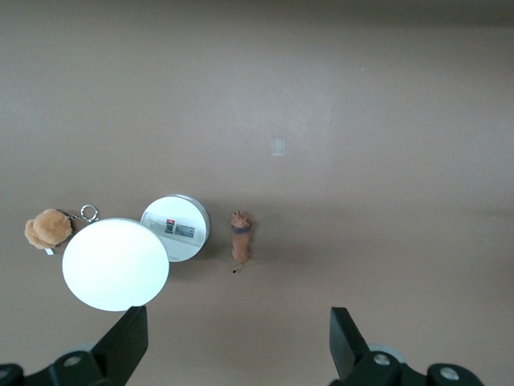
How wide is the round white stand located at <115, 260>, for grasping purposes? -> Close to 12.0 centimeters.
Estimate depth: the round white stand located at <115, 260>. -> Somewhere near 36.3 centimeters.
